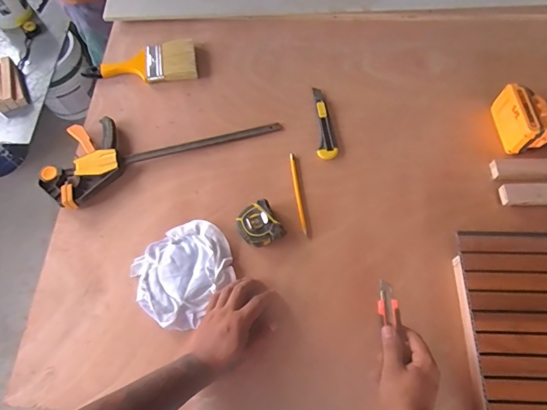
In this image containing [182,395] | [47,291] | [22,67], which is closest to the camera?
[182,395]

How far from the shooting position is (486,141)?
74.7 centimetres

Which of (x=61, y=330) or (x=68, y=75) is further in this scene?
(x=68, y=75)

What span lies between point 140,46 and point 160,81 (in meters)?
0.133

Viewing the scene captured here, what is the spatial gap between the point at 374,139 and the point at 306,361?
426 millimetres

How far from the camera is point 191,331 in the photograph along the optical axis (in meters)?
0.628

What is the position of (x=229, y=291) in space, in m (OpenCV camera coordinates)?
(-0.068, 0.135, 0.614)

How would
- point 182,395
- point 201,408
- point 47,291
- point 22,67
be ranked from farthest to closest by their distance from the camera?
point 22,67 > point 47,291 > point 201,408 > point 182,395

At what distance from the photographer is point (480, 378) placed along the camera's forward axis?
547mm

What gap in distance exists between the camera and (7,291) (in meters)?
1.611

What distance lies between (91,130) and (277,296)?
513mm

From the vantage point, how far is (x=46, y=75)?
164.1 centimetres

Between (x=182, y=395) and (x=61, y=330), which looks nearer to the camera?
(x=182, y=395)

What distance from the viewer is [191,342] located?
59.7 centimetres

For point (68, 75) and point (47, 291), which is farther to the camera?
point (68, 75)

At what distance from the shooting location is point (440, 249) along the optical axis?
0.668 metres

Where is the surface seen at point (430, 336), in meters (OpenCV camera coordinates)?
(0.242, 0.203, 0.605)

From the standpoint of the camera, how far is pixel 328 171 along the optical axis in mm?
735

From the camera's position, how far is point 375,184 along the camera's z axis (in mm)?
718

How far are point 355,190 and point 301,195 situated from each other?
0.324 feet

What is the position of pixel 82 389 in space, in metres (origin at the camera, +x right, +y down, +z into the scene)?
(-0.295, 0.285, 0.606)

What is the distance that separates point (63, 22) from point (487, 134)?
176.4 cm

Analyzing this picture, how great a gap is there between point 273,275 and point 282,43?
20.39 inches
